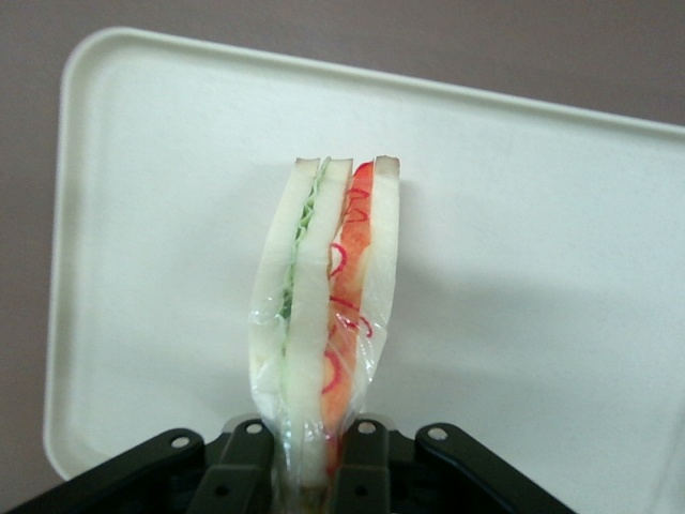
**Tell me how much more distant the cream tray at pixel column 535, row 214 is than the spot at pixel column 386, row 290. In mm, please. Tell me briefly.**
90 millimetres behind.

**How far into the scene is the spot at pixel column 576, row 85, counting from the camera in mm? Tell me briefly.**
The camera is 211 millimetres from the spot at pixel column 576, row 85.

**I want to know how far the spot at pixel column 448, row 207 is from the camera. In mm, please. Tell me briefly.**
It's 224 millimetres away.

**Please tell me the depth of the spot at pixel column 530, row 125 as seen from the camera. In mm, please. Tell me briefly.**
The spot at pixel column 530, row 125 sits about 215 millimetres away.

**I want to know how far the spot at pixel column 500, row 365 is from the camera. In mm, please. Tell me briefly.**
238 millimetres or so.

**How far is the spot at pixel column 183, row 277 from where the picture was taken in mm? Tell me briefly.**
The camera is 237 millimetres from the spot at pixel column 183, row 277.

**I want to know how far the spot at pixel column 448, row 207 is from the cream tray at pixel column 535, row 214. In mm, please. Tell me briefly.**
Around 47 millimetres.

